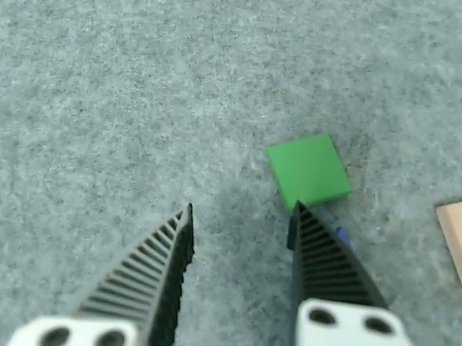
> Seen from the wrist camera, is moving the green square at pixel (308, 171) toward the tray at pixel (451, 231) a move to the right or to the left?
right
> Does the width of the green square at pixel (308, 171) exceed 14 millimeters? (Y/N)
Y
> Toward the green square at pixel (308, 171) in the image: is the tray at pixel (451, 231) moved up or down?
up
